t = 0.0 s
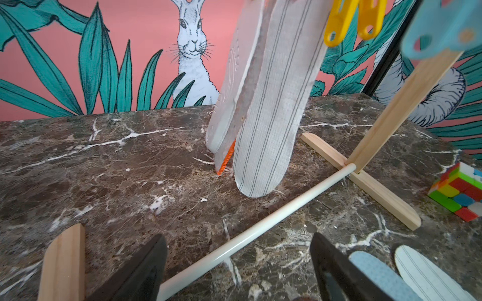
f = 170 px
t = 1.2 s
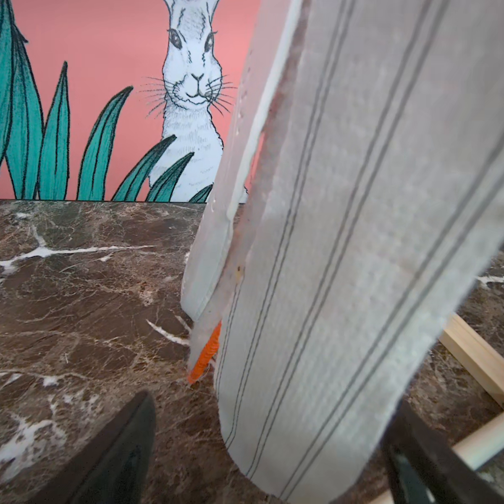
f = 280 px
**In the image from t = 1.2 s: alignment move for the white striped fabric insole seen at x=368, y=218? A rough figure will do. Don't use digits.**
twenty-one millimetres to the right and sixty-seven millimetres up

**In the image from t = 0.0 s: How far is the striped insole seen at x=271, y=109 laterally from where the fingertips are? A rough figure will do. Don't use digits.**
thirty-three millimetres to the right

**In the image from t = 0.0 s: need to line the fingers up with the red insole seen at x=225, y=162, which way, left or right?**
left

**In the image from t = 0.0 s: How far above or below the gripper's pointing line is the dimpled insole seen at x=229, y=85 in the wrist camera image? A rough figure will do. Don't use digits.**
fifty-four millimetres up

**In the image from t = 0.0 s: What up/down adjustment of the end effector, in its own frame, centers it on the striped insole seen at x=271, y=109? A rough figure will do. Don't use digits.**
forty-four millimetres up

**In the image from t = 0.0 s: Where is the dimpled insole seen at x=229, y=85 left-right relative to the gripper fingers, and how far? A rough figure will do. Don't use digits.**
nine millimetres to the left

